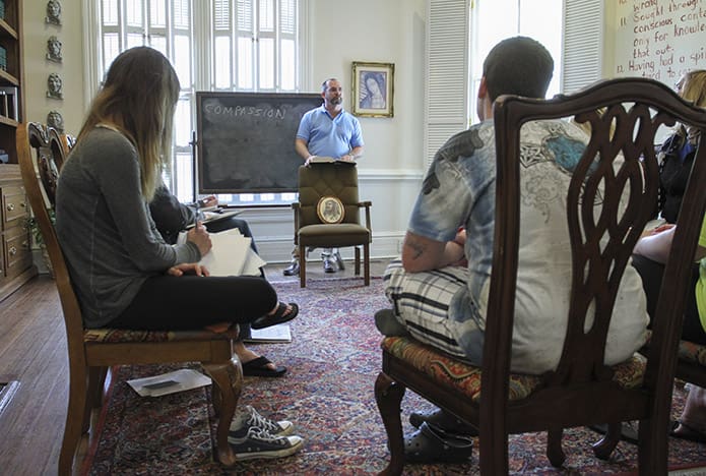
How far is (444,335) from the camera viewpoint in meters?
1.35

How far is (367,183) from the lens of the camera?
240 inches

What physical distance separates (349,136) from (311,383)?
3.27m

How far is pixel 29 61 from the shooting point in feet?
16.4

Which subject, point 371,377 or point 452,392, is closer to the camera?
point 452,392

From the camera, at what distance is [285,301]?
413 cm

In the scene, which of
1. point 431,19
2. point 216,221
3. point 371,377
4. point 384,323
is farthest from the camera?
point 431,19

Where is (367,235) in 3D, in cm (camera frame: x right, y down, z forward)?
(11, -2, 469)

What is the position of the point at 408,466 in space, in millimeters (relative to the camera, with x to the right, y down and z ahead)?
(162, 661, 1816)

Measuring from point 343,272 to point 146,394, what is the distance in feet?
9.98

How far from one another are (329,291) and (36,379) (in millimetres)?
2224

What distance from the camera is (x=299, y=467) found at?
1.84 metres

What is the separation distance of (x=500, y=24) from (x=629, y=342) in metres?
5.22

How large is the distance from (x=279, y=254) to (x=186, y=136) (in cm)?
136

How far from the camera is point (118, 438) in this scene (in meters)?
2.00

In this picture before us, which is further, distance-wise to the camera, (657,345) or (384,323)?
(384,323)

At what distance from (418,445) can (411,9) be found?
5052mm

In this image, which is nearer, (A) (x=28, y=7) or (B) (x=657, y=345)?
(B) (x=657, y=345)

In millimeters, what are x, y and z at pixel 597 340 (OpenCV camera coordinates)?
(485, 202, 1242)

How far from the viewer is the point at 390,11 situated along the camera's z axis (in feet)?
19.7

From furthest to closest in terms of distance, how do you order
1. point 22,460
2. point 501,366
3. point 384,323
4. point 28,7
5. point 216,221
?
point 28,7 → point 216,221 → point 22,460 → point 384,323 → point 501,366

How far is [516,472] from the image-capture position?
1.79 metres

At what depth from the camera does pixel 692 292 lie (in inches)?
64.6
